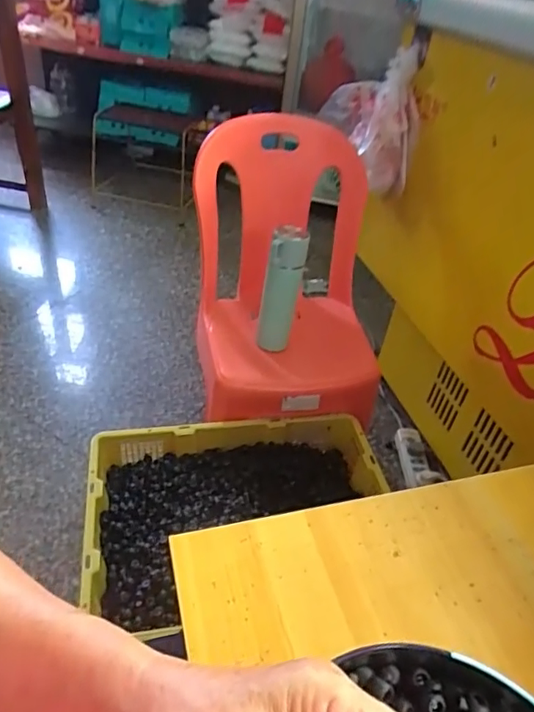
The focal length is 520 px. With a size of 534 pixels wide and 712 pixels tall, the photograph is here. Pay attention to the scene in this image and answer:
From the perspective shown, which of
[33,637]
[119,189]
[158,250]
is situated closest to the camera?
[33,637]

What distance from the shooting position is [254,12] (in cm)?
178.7

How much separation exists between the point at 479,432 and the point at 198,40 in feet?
5.135

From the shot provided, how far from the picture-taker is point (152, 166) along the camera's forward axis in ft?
7.198

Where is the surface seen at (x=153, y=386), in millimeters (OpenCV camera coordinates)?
(-289, 78, 1328)

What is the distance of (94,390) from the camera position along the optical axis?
4.200ft

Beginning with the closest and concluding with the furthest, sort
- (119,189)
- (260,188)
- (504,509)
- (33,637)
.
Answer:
(33,637), (504,509), (260,188), (119,189)

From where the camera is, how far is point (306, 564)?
427 millimetres

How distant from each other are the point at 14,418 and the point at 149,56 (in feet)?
5.055

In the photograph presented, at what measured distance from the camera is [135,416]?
1.252 m

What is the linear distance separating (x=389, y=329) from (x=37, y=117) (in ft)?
6.334

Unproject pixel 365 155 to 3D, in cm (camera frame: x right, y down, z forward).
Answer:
(20.0, -40.5, 105.3)

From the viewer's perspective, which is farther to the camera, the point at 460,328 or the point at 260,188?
the point at 460,328

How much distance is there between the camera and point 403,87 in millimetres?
980

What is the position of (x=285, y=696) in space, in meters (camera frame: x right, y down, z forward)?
(0.008, 0.139, 0.213)

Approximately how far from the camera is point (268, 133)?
97.0 cm

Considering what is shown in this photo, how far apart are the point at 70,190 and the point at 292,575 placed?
199.9 cm

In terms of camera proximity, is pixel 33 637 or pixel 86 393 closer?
pixel 33 637

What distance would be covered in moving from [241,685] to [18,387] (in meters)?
1.220

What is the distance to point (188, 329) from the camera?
1.569 m

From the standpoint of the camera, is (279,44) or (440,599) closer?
(440,599)

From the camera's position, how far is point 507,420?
99.5cm

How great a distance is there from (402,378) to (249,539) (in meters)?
1.127
